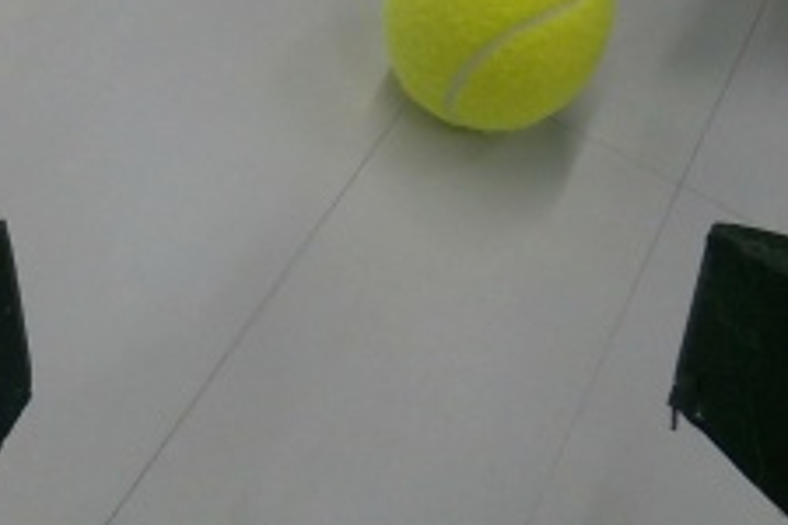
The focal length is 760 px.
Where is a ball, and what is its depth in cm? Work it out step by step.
Pixel: (502, 15)
Opposite edges: (383, 19), (611, 19)
Size in the image = 611 - 383 = 228 px
Real size: about 6.3 cm
Depth = focal length * real size / size in the image = 760 * 6.3 / 228 = 21.0 cm
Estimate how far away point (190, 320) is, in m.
0.212
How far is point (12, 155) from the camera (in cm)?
22.9
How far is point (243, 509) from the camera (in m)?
0.191
